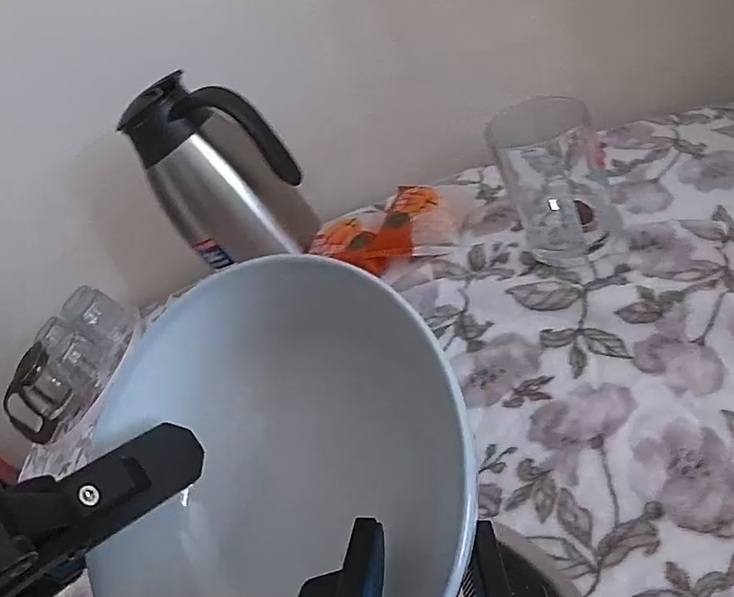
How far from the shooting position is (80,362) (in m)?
0.677

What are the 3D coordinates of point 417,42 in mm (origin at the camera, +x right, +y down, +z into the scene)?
(46, -277, 511)

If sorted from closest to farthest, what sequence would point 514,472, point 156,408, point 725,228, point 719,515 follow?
point 156,408 → point 719,515 → point 514,472 → point 725,228

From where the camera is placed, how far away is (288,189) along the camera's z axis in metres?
0.535

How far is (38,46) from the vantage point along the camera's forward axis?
53.6 cm

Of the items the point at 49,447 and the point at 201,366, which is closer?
the point at 201,366

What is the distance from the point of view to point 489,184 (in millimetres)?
529

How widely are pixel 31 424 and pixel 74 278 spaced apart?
0.256 m

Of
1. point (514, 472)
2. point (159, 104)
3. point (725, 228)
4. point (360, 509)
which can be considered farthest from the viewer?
point (159, 104)

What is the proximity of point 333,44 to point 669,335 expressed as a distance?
1.447ft

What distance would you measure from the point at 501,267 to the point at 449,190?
0.346 feet

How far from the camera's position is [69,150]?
64.3cm

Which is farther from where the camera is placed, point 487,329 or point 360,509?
point 487,329

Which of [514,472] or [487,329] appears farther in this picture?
[487,329]

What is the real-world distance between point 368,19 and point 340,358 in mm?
483

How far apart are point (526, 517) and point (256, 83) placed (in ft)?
1.721

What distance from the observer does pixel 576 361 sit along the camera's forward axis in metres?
0.330

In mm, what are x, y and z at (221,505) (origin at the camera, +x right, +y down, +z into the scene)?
(-45, 60, 144)

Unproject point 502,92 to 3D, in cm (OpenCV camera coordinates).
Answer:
(14.2, -23.1, 53.1)

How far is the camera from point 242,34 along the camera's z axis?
524 mm

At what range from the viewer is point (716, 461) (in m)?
0.232

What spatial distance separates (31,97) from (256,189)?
41.7 centimetres

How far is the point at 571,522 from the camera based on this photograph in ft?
0.844
